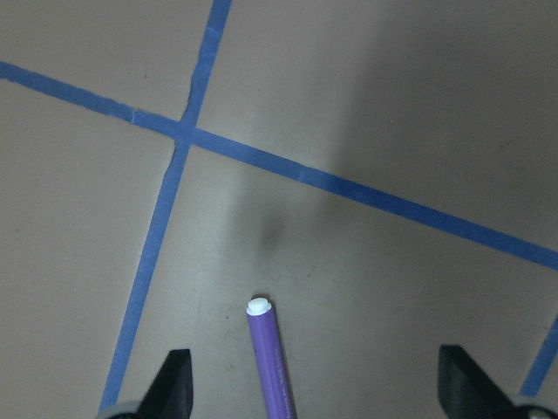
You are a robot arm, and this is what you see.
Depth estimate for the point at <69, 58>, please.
Around 9.1 inches
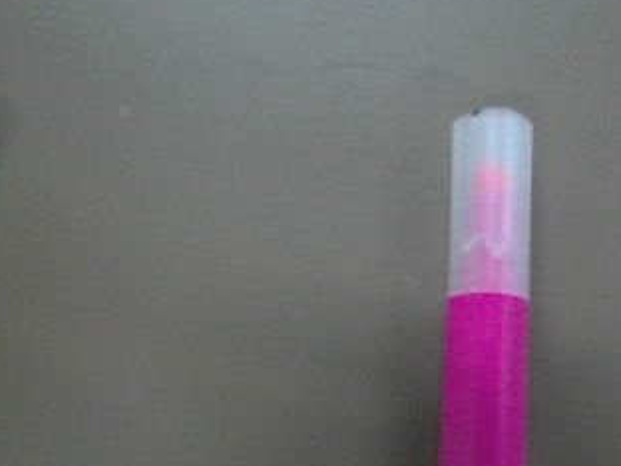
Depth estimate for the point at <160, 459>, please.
Around 6.9 inches
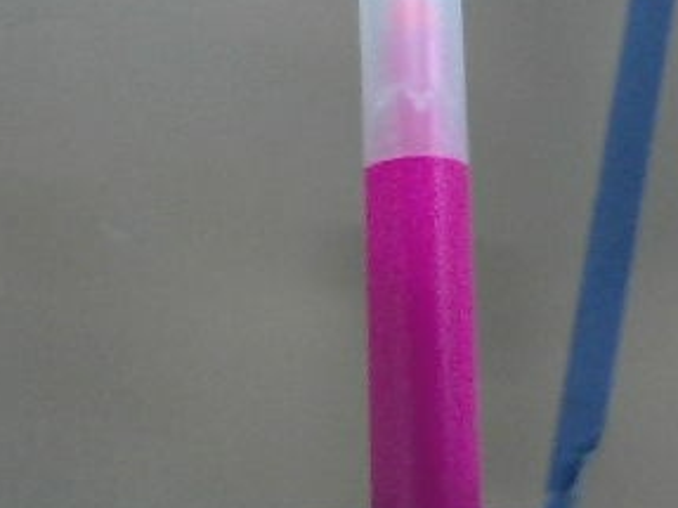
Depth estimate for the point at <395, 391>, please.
Around 6.1 inches
